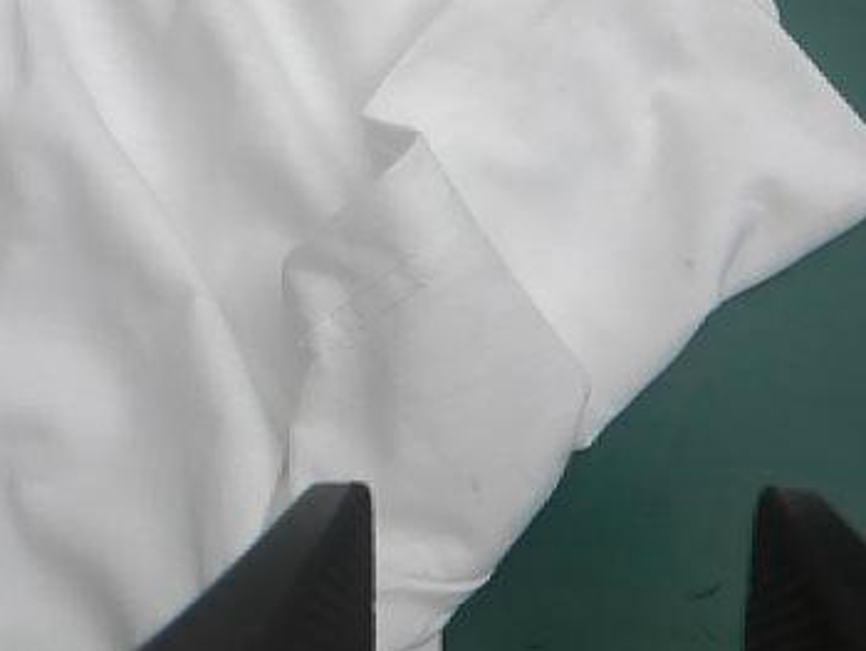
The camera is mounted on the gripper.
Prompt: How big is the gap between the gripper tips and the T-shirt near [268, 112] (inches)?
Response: 8.2 in

